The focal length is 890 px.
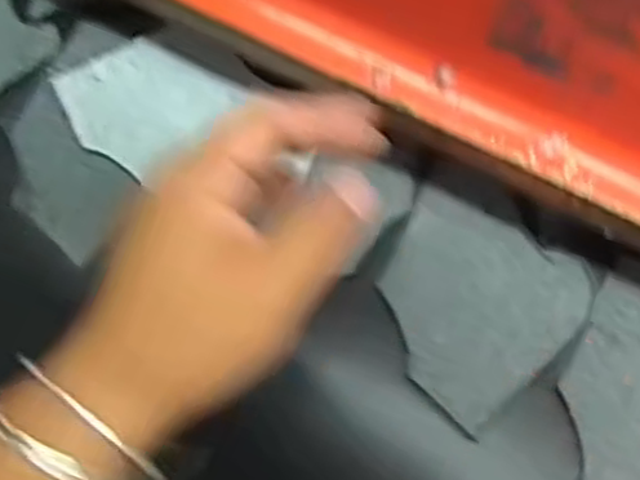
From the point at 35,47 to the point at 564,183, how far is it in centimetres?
27.9

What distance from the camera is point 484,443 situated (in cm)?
40.6

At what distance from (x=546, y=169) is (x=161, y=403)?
19.6 cm

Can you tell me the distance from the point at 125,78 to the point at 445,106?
0.17m

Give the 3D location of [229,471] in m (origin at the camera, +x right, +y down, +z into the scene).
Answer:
(-0.042, 0.108, 0.414)

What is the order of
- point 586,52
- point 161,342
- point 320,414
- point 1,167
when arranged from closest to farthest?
point 161,342 → point 586,52 → point 320,414 → point 1,167

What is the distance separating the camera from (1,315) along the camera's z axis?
47.5 centimetres

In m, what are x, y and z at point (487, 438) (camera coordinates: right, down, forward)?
(0.077, 0.091, 0.406)

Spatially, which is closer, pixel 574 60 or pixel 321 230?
pixel 321 230

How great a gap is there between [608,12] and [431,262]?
0.16 metres

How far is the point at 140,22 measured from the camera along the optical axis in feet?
1.50

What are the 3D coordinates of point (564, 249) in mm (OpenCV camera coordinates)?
(123, 5, 441)

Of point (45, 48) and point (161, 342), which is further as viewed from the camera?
point (45, 48)

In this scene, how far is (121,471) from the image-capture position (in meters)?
0.30

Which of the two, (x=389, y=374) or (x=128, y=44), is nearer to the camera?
(x=389, y=374)

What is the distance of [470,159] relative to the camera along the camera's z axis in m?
0.40

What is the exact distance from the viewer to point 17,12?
478mm

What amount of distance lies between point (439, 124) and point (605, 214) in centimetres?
8.3

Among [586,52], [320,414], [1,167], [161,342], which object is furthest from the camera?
[1,167]

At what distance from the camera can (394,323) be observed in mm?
423

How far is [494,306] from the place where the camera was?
428 mm

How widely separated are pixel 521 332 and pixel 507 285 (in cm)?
2.4

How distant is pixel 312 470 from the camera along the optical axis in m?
0.41
